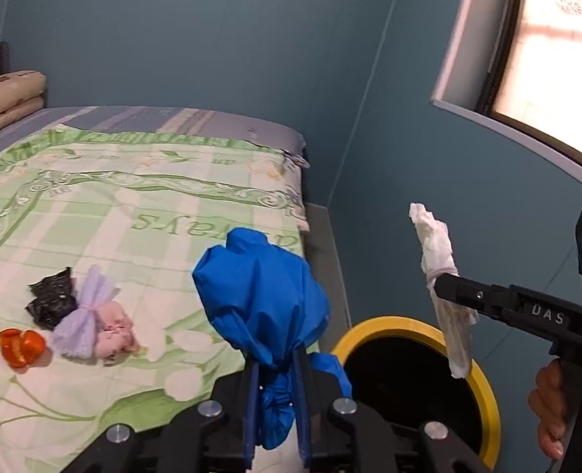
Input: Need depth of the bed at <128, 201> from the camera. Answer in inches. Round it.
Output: approximately 23in
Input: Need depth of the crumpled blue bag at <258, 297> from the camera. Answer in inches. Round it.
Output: approximately 4in
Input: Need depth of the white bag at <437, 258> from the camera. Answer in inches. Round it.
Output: approximately 8in
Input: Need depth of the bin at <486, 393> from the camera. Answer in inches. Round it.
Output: approximately 12in
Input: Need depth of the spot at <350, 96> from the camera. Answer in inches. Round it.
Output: approximately 61in
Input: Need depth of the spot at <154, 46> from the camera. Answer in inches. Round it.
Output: approximately 53in
